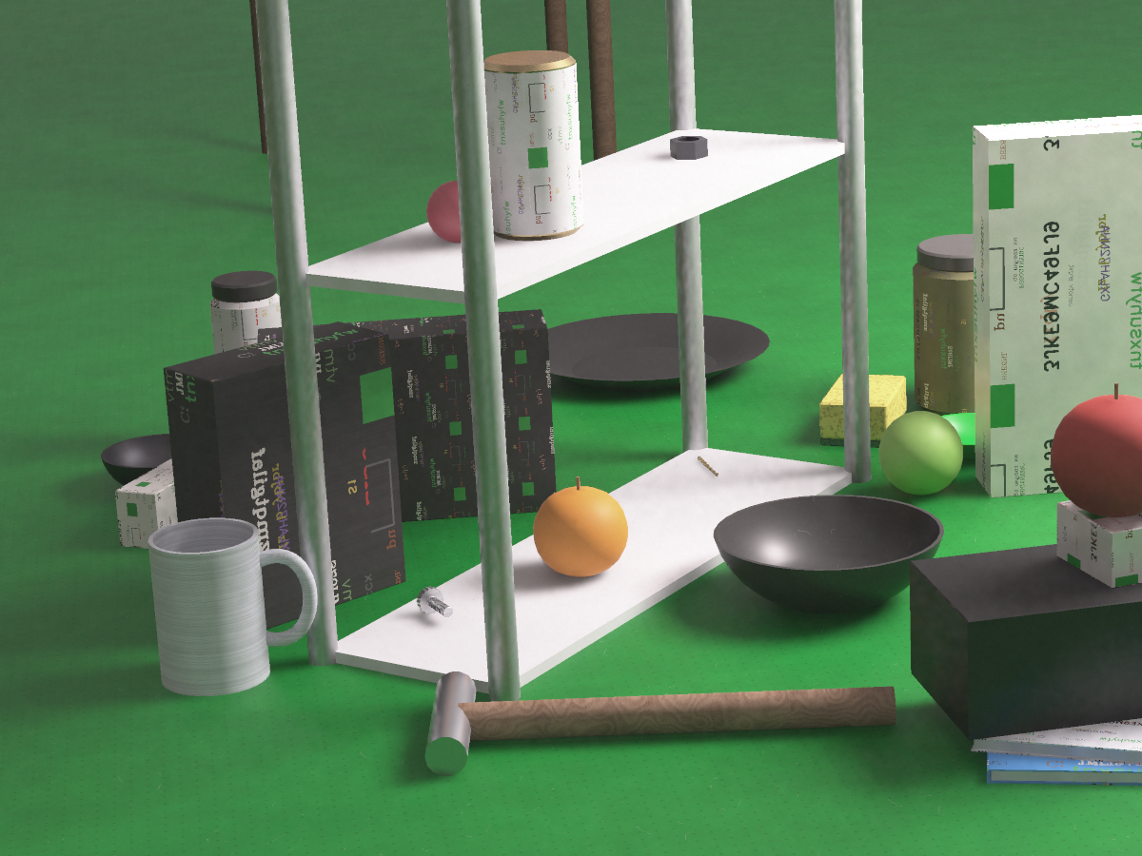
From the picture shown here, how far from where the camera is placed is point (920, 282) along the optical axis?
8.137 ft

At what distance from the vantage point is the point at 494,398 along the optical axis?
187.1 cm

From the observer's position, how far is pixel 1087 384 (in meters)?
2.267

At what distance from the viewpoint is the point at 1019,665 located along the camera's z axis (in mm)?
1780

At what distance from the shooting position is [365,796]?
179.7 centimetres

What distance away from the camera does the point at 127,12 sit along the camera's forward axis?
16.429ft

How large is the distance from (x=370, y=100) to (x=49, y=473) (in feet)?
5.577

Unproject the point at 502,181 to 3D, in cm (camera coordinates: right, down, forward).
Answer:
(-4.7, -16.9, 198.4)

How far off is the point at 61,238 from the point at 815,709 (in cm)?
171.4

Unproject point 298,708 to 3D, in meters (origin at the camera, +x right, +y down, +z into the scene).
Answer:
(-0.183, 0.188, 1.941)

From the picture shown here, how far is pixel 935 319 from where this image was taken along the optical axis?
2.475m

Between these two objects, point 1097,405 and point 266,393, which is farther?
point 266,393

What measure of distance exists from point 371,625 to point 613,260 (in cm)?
111.2

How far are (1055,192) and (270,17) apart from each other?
666mm

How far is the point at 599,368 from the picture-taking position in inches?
105.82

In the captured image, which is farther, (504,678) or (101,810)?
(504,678)

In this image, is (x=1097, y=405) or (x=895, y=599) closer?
(x=1097, y=405)
